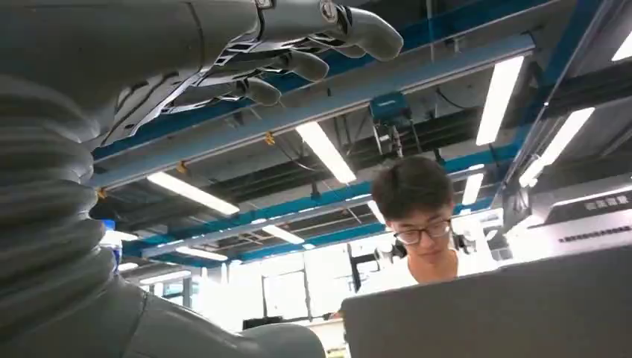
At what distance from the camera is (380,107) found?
2.216 metres

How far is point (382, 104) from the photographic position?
2214 mm

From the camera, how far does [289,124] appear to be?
260.9cm
